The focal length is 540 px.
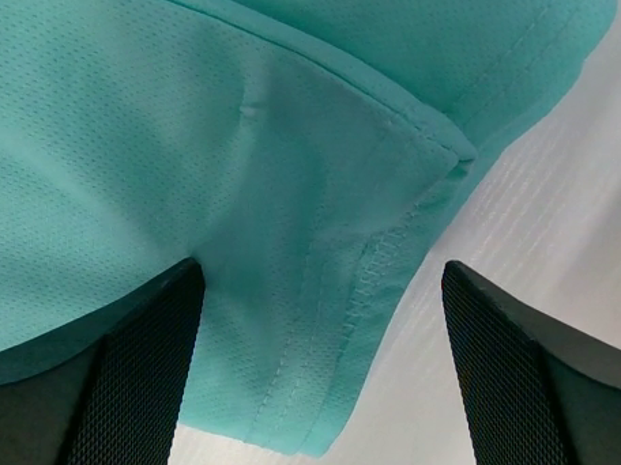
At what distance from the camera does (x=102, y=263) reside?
143 mm

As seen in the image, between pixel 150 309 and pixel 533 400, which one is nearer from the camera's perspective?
pixel 533 400

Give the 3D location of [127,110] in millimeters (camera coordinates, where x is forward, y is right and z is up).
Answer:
(126, -43, 29)

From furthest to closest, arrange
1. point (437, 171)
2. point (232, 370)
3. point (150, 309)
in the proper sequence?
point (232, 370) > point (437, 171) > point (150, 309)

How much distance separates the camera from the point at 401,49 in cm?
12.6

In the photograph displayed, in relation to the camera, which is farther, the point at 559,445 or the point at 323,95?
the point at 323,95

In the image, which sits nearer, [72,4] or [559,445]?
[559,445]

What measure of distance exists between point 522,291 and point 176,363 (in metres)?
0.107

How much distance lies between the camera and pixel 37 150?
5.02 inches

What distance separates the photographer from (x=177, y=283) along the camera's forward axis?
12.6cm

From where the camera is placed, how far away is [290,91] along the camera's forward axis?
0.126 meters

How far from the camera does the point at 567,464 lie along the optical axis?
71 millimetres

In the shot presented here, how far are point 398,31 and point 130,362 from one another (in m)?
0.092

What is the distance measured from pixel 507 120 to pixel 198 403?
0.399ft

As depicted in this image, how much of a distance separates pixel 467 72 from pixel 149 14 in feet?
0.251

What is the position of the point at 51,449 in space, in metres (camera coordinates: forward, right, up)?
(0.071, -0.034, -0.028)

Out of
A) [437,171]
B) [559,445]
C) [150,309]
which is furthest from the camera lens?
[437,171]

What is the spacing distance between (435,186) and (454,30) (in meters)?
0.040

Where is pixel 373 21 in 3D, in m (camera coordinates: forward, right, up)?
(0.122, 0.015, 0.050)

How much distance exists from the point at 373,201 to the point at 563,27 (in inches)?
2.47

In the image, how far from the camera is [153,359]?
0.359ft

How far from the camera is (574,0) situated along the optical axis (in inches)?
4.69

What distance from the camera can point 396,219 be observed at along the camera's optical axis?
0.145 meters
